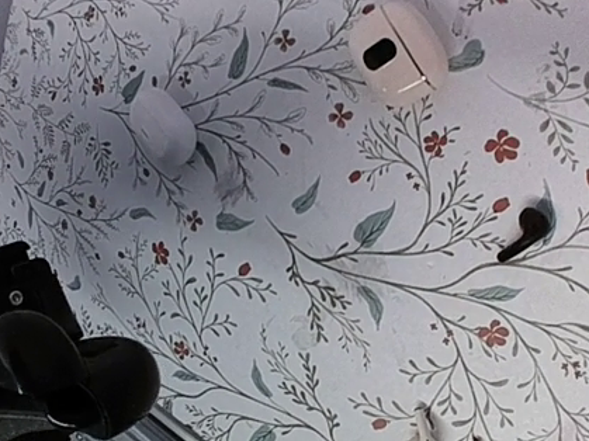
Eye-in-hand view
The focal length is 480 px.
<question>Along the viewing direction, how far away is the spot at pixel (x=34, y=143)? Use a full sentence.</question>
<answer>Seen from the camera, the spot at pixel (x=34, y=143) lies at a depth of 0.456 metres.</answer>
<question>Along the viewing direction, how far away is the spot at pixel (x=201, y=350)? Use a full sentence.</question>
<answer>Seen from the camera, the spot at pixel (x=201, y=350) lies at a depth of 0.346 metres.</answer>
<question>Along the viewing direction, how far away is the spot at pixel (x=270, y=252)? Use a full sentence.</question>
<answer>Seen from the camera, the spot at pixel (x=270, y=252) lies at a depth of 0.304 metres.</answer>
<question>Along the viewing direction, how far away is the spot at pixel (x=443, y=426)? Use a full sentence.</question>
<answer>Seen from the camera, the spot at pixel (x=443, y=426) lies at a depth of 0.249 metres.</answer>
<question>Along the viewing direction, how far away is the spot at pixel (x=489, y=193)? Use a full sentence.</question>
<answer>Seen from the camera, the spot at pixel (x=489, y=193) lies at a depth of 0.230 metres.</answer>
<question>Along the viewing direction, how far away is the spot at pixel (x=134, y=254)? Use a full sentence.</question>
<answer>Seen from the camera, the spot at pixel (x=134, y=254) lies at a depth of 0.376 metres.</answer>
